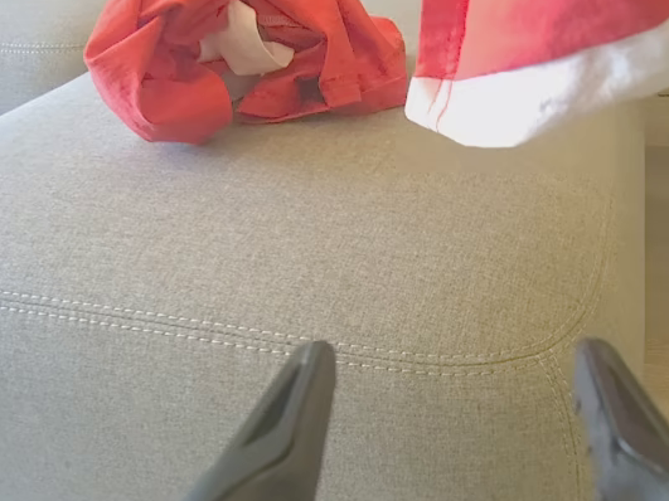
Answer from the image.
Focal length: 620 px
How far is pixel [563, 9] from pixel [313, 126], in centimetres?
29.2

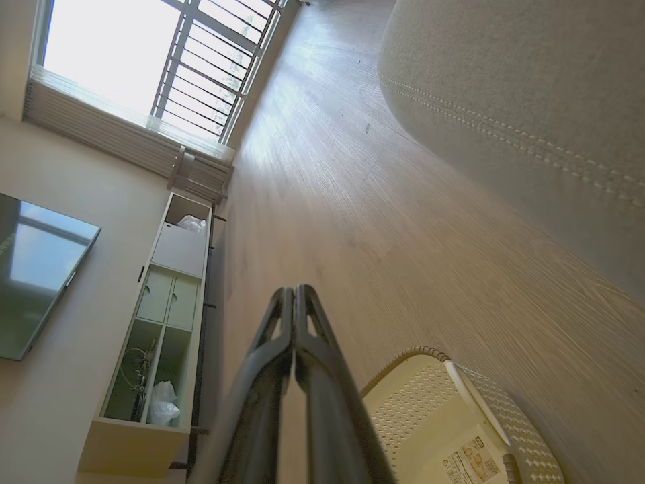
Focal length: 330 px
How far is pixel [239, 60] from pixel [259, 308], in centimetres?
281.7

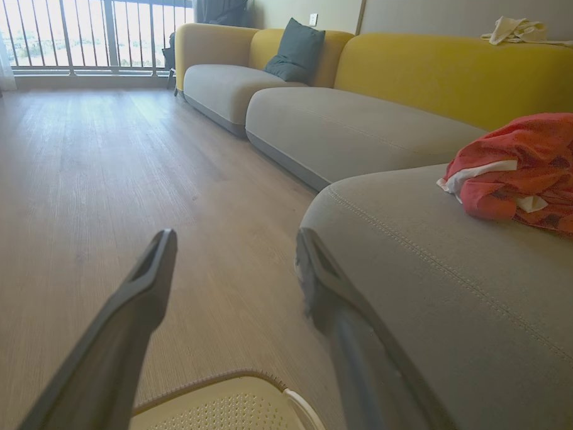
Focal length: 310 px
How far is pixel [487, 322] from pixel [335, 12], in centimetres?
240.9

